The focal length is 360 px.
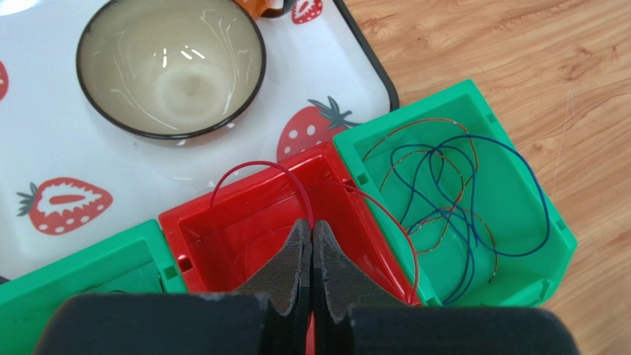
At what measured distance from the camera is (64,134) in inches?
11.60

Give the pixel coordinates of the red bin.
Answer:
(204, 225)

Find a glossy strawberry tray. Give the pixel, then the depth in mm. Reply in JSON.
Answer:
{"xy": [121, 162], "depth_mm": 295}

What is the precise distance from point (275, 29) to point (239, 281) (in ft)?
0.78

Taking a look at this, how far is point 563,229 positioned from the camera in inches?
9.74

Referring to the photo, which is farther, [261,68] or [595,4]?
[595,4]

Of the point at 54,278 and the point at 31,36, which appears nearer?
the point at 54,278

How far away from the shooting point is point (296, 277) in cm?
8.6

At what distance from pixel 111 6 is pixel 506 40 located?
0.38m

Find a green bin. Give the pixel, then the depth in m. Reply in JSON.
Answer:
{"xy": [505, 204], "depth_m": 0.279}

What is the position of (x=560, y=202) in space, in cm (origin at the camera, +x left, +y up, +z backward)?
(-23.4, -2.4, -34.1)

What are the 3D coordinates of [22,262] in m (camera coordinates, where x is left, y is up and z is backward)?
(0.217, -0.063, -0.261)

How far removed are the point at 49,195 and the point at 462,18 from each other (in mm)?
427

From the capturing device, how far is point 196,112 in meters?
0.30

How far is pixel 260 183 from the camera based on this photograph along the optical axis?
0.23m

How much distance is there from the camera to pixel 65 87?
30.6 cm

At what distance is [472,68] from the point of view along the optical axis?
372 mm

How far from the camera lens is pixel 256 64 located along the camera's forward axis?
27.1 cm

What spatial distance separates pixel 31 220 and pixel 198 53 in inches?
7.30

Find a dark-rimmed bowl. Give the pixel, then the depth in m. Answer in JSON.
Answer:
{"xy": [171, 59], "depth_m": 0.301}

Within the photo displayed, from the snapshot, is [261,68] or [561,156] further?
[561,156]
